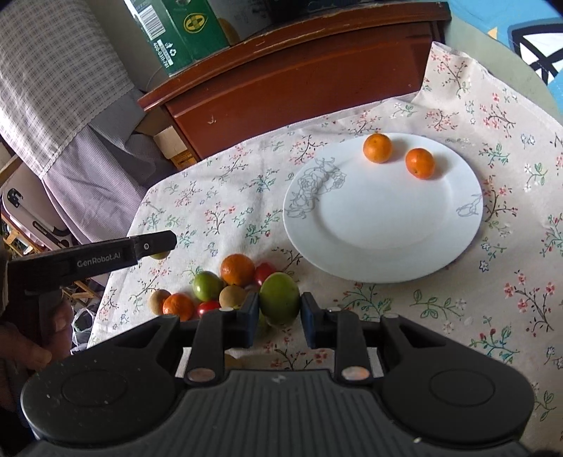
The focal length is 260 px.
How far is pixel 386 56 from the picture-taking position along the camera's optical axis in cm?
28.2

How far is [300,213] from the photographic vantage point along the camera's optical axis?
26.5cm

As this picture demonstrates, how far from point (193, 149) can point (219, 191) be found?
0.129m

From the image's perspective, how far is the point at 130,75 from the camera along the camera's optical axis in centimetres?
60.6

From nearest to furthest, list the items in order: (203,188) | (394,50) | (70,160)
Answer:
(394,50) < (203,188) < (70,160)

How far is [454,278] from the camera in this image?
17.1cm

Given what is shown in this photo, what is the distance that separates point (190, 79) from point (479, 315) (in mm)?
430

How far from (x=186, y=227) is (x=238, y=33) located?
0.299 m

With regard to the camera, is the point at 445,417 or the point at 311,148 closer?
the point at 445,417

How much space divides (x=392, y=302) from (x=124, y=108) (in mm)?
690

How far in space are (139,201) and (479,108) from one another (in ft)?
2.271

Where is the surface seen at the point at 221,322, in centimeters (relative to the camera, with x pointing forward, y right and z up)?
(9.0, -2.0, -3.1)

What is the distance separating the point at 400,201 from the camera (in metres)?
0.234

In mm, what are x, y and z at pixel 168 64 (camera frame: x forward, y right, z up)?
(302, -162, 254)

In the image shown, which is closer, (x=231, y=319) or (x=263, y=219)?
(x=231, y=319)

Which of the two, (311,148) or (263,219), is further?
(311,148)

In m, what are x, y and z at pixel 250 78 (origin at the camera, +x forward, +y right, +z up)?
(0.328, -0.040, 0.228)

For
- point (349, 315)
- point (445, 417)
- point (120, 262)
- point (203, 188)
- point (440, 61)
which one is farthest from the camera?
point (203, 188)

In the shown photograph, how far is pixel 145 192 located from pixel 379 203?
54.7 centimetres

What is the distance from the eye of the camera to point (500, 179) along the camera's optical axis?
19.9 centimetres

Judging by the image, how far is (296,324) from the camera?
0.205 m

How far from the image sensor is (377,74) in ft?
1.012

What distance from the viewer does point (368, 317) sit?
18.5 cm
